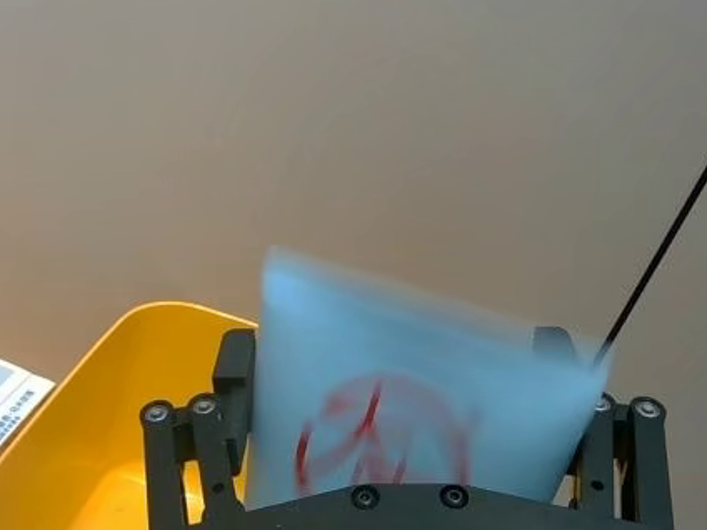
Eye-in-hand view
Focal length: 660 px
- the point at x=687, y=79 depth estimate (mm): 270
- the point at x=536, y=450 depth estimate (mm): 137
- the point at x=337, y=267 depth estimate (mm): 329
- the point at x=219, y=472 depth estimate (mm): 138
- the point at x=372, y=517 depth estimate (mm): 118
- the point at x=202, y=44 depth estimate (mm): 285
